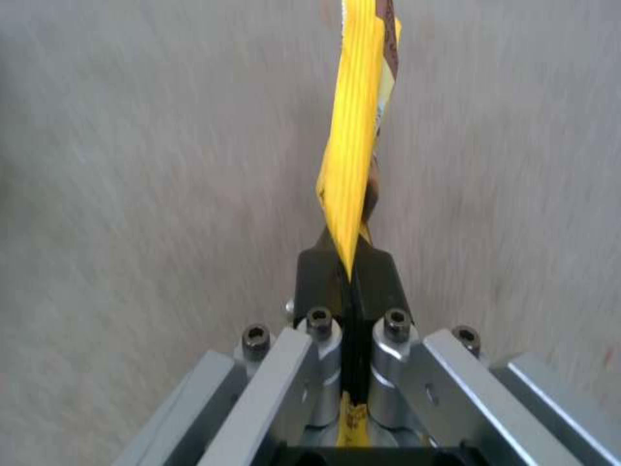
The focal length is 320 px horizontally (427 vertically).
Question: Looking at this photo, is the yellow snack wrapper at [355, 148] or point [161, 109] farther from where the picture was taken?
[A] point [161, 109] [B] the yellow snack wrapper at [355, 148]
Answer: [A]

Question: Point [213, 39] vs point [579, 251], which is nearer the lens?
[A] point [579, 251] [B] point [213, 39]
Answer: [A]

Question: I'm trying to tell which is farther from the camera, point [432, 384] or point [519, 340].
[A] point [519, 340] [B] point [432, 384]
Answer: [A]

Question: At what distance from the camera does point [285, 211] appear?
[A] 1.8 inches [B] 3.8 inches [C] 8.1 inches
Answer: [C]

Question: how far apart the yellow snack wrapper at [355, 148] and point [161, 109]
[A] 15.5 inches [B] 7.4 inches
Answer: [B]

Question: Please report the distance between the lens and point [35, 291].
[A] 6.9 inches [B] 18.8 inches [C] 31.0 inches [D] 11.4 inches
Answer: [A]

